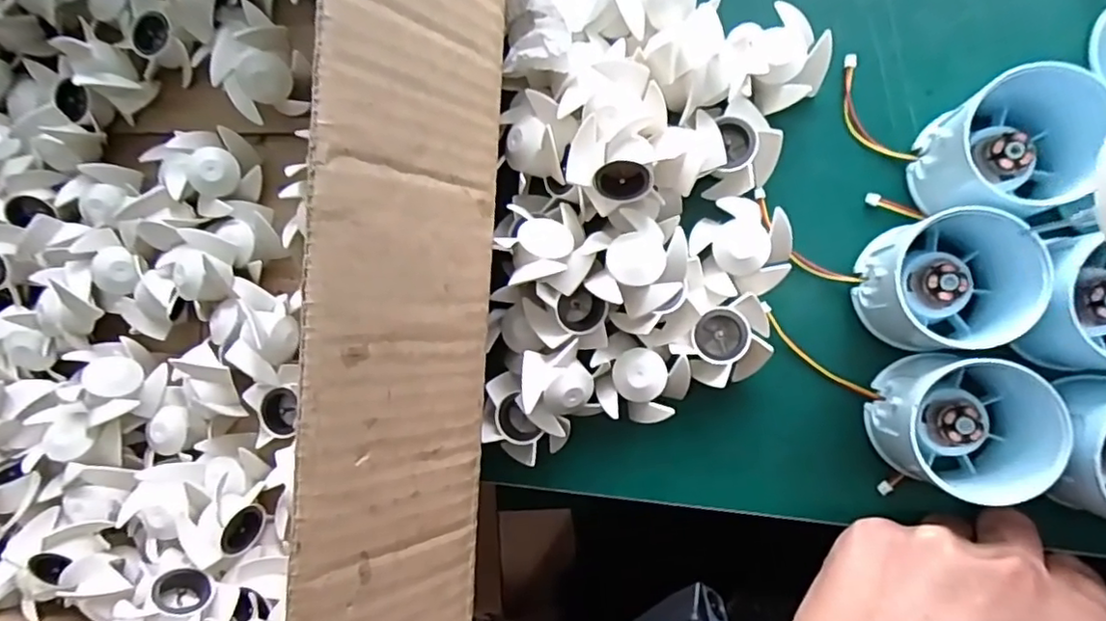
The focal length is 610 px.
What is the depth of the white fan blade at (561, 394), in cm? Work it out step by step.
Edges: (564, 346), (563, 435)
Actual size ≈ 4.0 cm
Size in the image = √((564 − 563)² + (435 − 346)²) = 89 px
Distance = focal length × actual size / size in the image = 610 × 4.0 / 89 = 27.4 cm
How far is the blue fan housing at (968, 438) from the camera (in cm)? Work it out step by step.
Edges: (865, 429), (1073, 430)
Actual size ≈ 8.2 cm
Size in the image = √((1073 − 865)² + (430 − 429)²) = 208 px
Distance = focal length × actual size / size in the image = 610 × 8.2 / 208 = 24.0 cm
